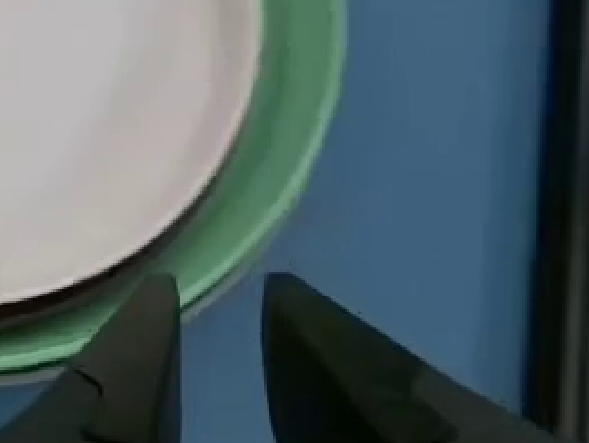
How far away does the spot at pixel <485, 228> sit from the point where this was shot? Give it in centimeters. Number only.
32.1
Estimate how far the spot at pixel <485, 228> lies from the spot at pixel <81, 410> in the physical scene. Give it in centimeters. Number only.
27.6
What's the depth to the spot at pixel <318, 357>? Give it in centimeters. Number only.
8.1
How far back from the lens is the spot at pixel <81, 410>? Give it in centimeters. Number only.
6.2
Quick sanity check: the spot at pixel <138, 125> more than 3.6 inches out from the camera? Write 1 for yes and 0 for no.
1
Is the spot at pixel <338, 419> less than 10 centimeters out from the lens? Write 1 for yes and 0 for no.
1
